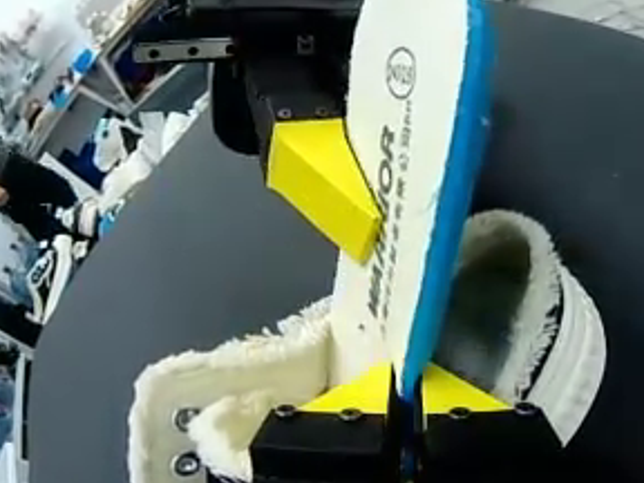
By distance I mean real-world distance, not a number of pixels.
the spot at pixel <548, 86> → the spot at pixel <206, 345> length ... 26.1cm
the spot at pixel <211, 173> to the spot at pixel <515, 374> straight line ... 37.0cm
range to the spot at pixel <211, 173> ... 43.4cm
distance camera to the spot at pixel <548, 86> ... 21.6cm
the spot at pixel <526, 238> to the spot at pixel <126, 166> straight line ... 126.7cm
